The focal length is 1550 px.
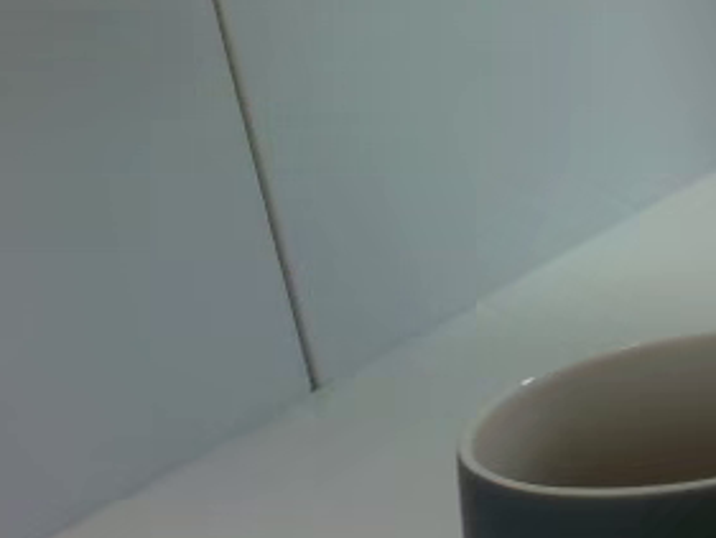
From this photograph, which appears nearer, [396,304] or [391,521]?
[391,521]

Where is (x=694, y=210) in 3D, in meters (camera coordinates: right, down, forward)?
(0.177, -0.031, 0.827)

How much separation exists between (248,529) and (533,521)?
0.973 feet

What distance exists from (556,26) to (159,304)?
0.29 m

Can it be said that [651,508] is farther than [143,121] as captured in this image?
No

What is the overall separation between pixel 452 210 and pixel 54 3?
239 millimetres

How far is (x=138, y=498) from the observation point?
596 millimetres

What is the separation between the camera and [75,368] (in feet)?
1.90

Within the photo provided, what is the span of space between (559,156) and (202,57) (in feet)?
0.78

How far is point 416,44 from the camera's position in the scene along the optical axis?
0.71 metres

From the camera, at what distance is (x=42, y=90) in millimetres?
565

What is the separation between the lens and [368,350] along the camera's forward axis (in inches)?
27.30

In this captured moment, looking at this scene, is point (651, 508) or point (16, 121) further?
point (16, 121)

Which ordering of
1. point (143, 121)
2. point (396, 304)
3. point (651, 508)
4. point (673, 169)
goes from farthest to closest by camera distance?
point (673, 169)
point (396, 304)
point (143, 121)
point (651, 508)

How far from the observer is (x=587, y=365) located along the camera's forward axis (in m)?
0.30

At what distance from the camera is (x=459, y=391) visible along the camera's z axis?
0.63 m

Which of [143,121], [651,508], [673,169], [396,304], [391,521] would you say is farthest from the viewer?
[673,169]

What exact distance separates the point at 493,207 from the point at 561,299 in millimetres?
61

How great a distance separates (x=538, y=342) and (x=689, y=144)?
25.7 centimetres

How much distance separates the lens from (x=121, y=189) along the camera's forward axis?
0.59m

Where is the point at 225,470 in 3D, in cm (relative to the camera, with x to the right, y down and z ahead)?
(-5.1, 7.7, 60.5)

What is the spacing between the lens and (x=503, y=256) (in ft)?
2.50

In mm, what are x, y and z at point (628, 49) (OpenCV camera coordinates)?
(145, -118, 832)
